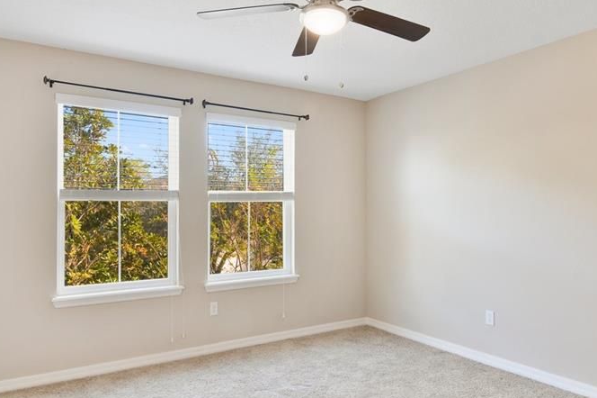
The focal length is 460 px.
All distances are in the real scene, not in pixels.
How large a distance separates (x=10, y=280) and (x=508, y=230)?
381cm

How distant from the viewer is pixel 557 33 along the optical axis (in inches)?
130

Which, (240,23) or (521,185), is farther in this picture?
(521,185)

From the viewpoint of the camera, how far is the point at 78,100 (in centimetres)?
356

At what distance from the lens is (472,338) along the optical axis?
404cm

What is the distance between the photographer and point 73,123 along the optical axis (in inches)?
142

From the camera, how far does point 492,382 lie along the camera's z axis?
3.48 m

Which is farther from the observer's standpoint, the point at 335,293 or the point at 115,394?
the point at 335,293

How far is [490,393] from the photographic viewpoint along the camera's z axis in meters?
3.27

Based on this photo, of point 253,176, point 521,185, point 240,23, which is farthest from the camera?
point 253,176

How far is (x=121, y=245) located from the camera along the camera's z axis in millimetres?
3782

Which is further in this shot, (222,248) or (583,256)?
(222,248)

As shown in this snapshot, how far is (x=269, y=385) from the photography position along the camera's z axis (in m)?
3.39

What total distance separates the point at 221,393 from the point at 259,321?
4.06 ft

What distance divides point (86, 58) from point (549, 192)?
12.1 ft

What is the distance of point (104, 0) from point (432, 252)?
3401 millimetres

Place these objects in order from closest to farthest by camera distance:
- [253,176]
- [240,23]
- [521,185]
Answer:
[240,23]
[521,185]
[253,176]

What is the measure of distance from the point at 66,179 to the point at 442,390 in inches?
126

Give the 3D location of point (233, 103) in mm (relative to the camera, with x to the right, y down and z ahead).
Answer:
(-613, -897, 4339)

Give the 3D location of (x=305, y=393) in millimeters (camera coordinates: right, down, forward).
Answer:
(44, 1356, 3244)

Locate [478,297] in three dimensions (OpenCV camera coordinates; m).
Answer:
(1.53, 0.84, 4.00)

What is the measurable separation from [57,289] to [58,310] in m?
0.15

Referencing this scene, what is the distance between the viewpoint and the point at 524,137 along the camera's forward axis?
3674 millimetres
